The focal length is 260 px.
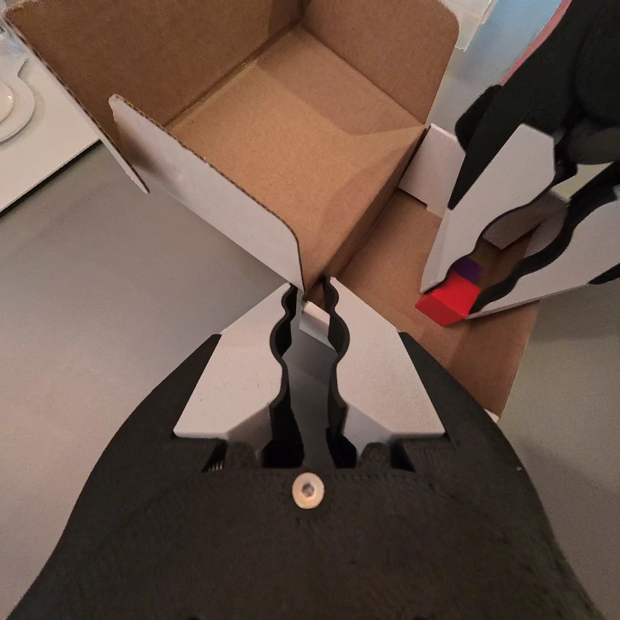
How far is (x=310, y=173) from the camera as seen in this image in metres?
0.144

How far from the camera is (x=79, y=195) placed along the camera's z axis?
7.46 inches

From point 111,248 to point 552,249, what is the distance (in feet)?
0.859

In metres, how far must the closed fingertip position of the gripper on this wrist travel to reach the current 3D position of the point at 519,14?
0.496

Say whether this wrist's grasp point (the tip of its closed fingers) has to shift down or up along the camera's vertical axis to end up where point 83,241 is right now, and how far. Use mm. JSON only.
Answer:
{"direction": "up", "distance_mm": 32}

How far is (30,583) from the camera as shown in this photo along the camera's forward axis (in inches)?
4.87

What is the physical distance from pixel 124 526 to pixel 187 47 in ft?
0.564

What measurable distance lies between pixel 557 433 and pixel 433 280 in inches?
5.31

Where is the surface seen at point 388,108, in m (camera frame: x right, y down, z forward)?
(0.050, -0.128, 0.165)

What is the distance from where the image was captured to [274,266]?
12.2 centimetres

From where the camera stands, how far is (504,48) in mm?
310

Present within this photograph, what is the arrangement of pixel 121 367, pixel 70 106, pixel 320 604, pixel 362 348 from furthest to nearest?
pixel 70 106, pixel 121 367, pixel 362 348, pixel 320 604

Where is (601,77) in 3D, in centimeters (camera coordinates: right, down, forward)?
(9.4, -7.5, 8.3)

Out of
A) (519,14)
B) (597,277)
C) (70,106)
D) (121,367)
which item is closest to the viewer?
(597,277)

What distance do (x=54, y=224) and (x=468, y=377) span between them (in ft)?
0.955

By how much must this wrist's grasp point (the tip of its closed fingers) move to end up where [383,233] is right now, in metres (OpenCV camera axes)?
(0.057, -0.044, 0.051)

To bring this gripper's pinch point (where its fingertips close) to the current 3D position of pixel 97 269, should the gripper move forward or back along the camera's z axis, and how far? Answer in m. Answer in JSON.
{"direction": "forward", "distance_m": 0.023}

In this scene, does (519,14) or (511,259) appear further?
(519,14)

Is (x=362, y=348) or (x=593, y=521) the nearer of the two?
(x=362, y=348)

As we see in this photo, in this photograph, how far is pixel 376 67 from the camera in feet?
0.521

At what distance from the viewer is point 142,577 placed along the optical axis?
1.56 inches

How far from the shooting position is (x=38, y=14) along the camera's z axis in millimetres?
78

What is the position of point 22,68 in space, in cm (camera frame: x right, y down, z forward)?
(-23.7, -19.9, 21.5)

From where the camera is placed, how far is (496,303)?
0.148 meters

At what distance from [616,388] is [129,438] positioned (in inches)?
11.66

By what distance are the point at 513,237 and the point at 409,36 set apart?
0.479 feet

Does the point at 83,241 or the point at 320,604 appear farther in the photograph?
the point at 83,241
